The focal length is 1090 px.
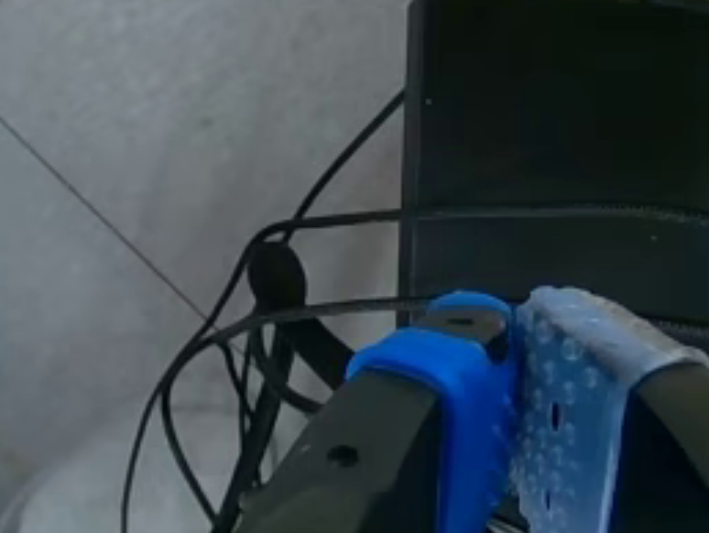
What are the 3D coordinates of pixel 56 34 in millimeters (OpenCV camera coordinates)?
(-230, -180, 858)

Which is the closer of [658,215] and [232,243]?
[658,215]

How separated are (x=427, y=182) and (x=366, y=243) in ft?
1.620

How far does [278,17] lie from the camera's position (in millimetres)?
873

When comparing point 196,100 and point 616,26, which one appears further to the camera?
point 196,100

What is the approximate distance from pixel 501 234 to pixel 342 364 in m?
0.073

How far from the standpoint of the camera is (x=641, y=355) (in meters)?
0.100

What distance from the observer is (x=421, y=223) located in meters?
0.380

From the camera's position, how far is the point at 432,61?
1.242ft

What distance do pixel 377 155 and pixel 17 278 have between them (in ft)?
0.978

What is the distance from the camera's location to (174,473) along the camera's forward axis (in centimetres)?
87.0

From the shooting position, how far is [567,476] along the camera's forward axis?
10.9 centimetres

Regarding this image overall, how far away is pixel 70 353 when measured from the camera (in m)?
0.865

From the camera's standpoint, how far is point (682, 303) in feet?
1.269

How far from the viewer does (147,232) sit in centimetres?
86.8

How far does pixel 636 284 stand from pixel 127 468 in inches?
22.88

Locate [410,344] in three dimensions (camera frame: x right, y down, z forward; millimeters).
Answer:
(6, 8, 109)

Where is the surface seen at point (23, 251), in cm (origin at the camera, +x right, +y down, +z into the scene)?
(-25.6, -1.1, 86.0)

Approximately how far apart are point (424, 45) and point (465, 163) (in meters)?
0.044

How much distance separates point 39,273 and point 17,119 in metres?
0.120
